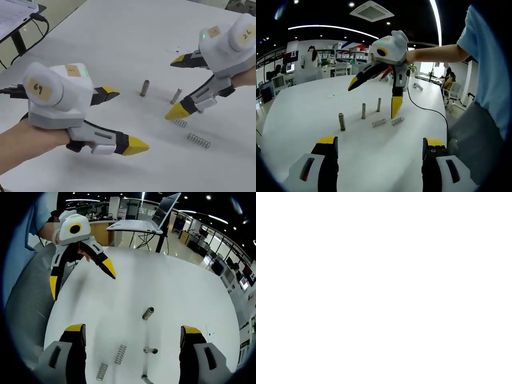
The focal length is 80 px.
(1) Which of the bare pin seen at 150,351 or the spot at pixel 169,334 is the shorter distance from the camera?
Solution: The bare pin seen at 150,351
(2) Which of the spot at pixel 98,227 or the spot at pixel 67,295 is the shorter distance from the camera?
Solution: The spot at pixel 67,295
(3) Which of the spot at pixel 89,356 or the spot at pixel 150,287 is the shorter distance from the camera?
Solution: The spot at pixel 89,356
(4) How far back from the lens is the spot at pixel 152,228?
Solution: 327mm
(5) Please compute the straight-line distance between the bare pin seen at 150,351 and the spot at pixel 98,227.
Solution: 2211mm
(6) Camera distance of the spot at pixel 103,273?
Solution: 302mm
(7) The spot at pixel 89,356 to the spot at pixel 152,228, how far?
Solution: 539mm
